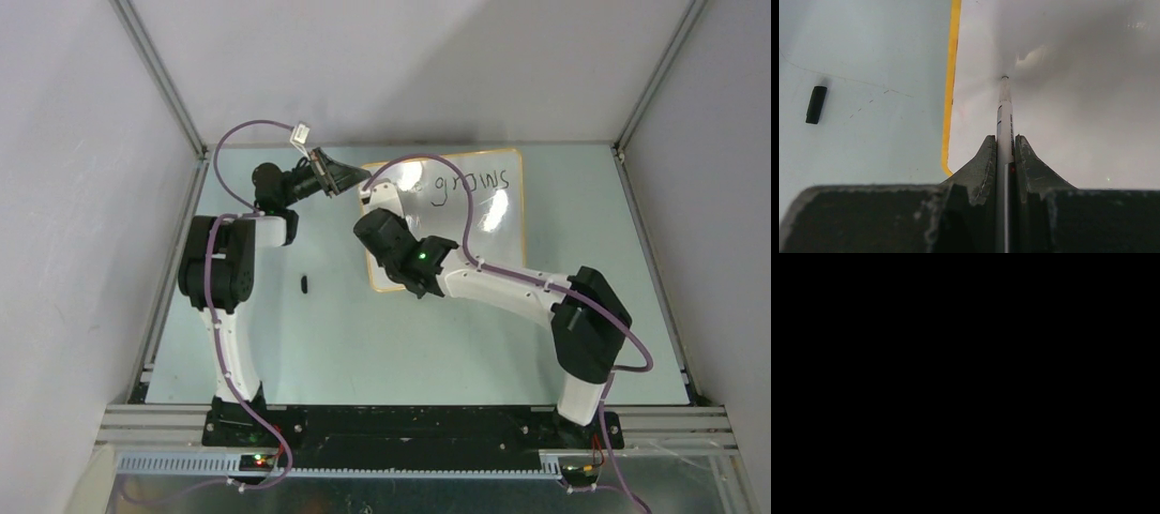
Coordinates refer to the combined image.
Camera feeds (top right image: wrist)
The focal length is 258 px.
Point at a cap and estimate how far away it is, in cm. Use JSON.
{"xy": [815, 104], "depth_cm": 27.6}
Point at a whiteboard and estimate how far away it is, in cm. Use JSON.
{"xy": [1123, 105], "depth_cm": 19.8}
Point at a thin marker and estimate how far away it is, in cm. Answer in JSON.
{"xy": [1004, 114], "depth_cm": 15.9}
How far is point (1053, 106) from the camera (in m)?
0.202
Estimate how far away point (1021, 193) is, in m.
0.079
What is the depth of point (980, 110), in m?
0.210
